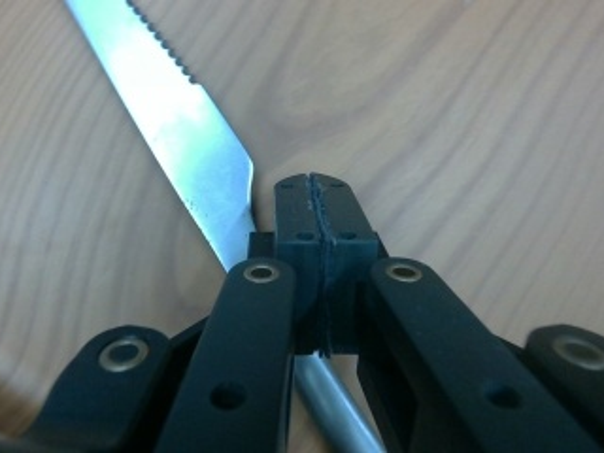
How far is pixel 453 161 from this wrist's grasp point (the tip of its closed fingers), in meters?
0.045

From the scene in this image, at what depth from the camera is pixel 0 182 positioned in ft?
0.340

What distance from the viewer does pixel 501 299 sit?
113mm

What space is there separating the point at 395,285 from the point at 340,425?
0.143 feet

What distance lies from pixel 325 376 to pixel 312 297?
1.06 inches

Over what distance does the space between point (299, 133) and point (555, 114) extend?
2.86 inches

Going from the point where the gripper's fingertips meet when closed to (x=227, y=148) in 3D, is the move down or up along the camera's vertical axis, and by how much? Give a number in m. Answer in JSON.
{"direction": "up", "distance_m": 0.027}

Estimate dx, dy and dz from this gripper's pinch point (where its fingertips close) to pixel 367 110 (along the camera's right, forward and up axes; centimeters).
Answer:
(1.4, 0.1, 3.8)

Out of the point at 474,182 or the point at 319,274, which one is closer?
the point at 319,274

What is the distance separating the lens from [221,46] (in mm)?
112

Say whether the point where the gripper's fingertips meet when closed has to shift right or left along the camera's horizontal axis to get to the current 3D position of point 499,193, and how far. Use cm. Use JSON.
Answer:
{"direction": "right", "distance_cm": 5.0}

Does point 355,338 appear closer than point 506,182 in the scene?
Yes

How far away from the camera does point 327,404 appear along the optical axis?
95 millimetres

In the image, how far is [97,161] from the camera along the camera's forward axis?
0.106m

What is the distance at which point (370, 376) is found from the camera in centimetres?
7.7

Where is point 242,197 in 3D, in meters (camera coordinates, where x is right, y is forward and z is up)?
(-0.015, 0.105, 0.008)

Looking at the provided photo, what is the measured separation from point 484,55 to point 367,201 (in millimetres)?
54

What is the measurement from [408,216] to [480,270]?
0.024 meters

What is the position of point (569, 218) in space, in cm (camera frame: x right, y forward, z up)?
(7.3, 11.6, 0.2)

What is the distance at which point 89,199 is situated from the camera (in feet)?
0.345

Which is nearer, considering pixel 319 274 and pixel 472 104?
pixel 319 274

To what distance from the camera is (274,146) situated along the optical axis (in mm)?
111

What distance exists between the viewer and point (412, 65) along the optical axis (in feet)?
0.381

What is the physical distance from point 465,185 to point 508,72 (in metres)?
0.035

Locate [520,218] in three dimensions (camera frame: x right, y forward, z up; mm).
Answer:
(59, 115, 2)
